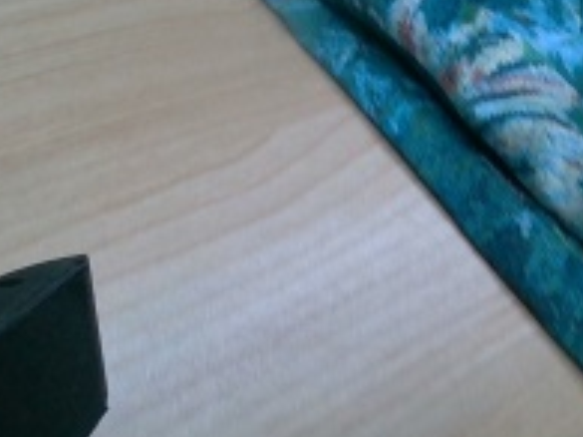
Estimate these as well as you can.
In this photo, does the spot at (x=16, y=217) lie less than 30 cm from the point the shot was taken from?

yep

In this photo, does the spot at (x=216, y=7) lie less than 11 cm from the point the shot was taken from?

nope

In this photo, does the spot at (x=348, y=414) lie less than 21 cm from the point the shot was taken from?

yep

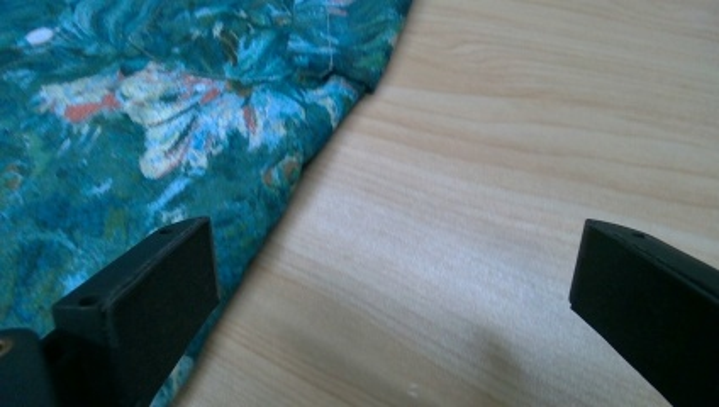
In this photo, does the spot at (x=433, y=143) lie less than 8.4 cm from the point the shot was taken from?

nope

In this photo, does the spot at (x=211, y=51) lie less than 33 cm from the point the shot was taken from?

yep

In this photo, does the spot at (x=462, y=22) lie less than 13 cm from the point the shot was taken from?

nope

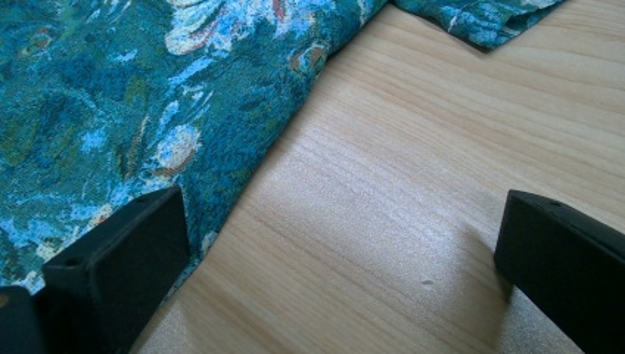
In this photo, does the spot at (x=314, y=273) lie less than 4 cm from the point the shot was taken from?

nope

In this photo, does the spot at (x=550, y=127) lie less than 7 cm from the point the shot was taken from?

nope

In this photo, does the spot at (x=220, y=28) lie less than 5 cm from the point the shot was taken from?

nope

